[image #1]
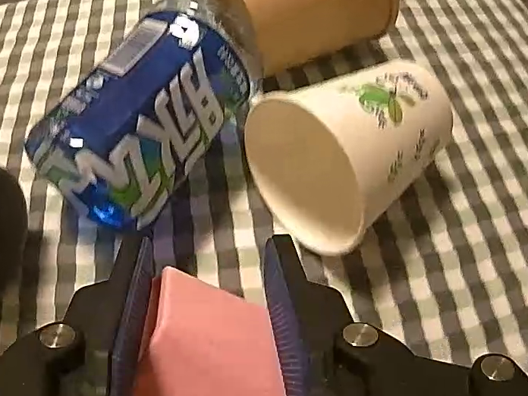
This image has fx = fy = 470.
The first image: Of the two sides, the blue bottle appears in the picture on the left.
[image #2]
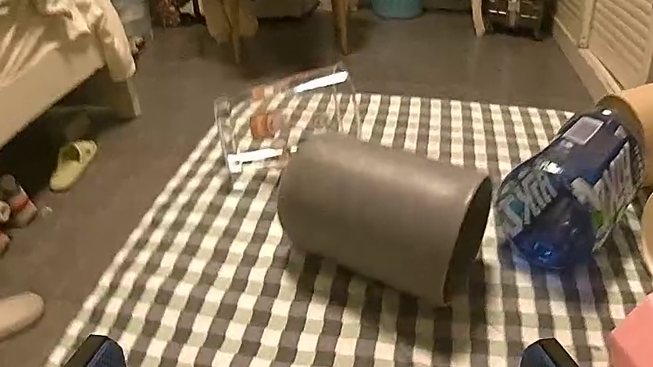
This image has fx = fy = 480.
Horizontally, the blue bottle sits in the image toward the right.
